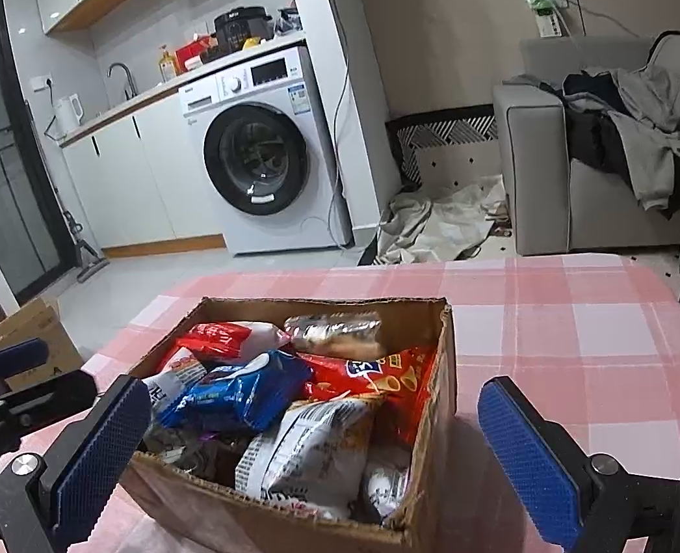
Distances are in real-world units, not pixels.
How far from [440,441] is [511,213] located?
1654 mm

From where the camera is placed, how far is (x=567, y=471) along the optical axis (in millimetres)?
68

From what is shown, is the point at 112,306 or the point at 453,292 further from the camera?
the point at 112,306

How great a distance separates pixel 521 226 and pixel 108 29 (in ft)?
11.20

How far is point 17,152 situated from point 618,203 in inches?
147.29

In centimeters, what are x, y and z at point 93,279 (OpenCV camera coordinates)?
(-184.1, 3.0, 259.2)

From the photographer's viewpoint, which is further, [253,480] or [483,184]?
[483,184]

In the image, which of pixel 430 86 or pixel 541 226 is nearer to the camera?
pixel 541 226

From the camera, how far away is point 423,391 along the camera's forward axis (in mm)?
248

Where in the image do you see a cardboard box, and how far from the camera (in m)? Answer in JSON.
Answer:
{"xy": [335, 535], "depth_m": 0.151}

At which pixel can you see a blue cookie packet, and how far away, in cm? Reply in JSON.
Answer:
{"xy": [238, 392], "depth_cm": 23.0}

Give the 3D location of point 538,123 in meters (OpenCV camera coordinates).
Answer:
(0.735, -0.551, 1.255)

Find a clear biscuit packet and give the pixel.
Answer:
(335, 327)

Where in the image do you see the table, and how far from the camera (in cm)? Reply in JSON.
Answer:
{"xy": [589, 340], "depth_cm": 36.7}

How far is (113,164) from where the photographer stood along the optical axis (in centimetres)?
243.6

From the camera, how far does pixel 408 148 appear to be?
2296 mm

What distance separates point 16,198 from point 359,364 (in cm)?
325.1

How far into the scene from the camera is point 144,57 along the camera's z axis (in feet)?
8.28

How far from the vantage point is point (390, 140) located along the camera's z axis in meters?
2.23

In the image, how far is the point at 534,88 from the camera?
158.9 cm

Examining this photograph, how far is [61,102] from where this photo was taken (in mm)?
2392
